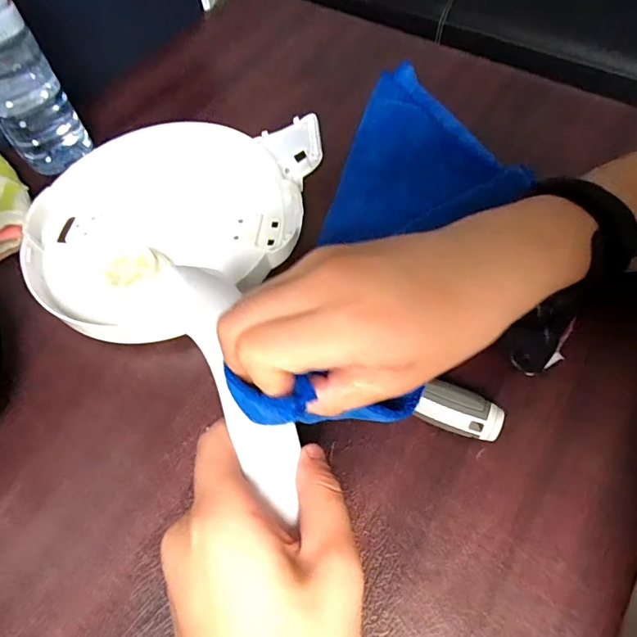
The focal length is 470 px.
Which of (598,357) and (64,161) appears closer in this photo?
(598,357)

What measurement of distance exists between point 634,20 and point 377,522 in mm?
1548

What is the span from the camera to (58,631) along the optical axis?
25.9 cm

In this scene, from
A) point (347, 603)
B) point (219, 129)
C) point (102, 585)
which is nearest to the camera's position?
point (347, 603)

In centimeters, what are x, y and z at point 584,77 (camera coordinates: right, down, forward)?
(60.4, -54.8, 107.2)

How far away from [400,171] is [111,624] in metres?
0.366

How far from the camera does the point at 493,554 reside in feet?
0.875

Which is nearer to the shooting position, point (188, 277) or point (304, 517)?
point (304, 517)

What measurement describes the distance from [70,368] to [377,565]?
24.6 centimetres

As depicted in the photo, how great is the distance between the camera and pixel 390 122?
41.4cm

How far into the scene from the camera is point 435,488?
28.7 cm

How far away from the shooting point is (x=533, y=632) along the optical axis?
247 mm

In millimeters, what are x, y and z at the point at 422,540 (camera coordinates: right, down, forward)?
(60, 128, 272)

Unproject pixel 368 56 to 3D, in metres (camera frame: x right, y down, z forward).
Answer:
(0.052, -0.275, 0.497)

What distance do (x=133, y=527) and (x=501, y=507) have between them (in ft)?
0.721

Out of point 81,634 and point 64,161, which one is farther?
point 64,161

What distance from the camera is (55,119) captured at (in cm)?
42.5

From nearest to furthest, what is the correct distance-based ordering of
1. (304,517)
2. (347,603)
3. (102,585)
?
(347,603)
(304,517)
(102,585)

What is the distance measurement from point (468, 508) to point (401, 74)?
39.0 centimetres

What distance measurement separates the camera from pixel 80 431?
31.7 centimetres

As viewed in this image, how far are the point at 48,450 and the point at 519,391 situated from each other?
31.1 centimetres

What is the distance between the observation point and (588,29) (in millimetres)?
1260

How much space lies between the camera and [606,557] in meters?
0.265
